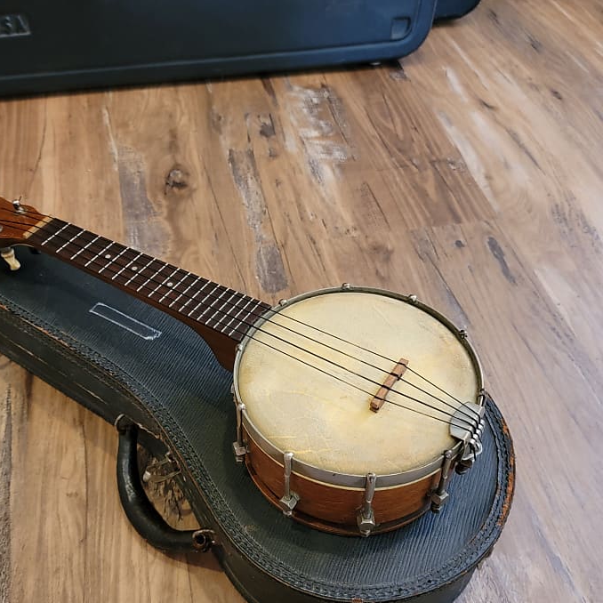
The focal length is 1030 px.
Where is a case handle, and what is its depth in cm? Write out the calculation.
Pixel: (143, 503)
Edges: (115, 423), (179, 550)
Apparent span = sqrt((179 - 115)**2 + (550 - 423)**2) = 142 px
Physical span ~ 11.4 cm
Depth = focal length * physical span / apparent span = 1030 * 11.4 / 142 = 82.7 cm
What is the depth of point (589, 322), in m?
0.972
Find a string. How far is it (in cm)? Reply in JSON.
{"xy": [261, 317], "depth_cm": 77.3}
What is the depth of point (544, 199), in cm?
109.8
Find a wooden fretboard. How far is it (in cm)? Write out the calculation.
Pixel: (157, 284)
Edges: (38, 229), (248, 328)
Apparent span = sqrt((248 - 38)**2 + (328 - 229)**2) = 232 px
Physical span ~ 18.7 cm
Depth = focal length * physical span / apparent span = 1030 * 18.7 / 232 = 83.0 cm
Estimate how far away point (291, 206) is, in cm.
110.0
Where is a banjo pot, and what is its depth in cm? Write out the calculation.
Pixel: (356, 407)
Edges: (233, 386), (480, 430)
Apparent span = sqrt((480 - 233)**2 + (430 - 386)**2) = 251 px
Physical span ~ 17.8 cm
Depth = focal length * physical span / apparent span = 1030 * 17.8 / 251 = 73.0 cm
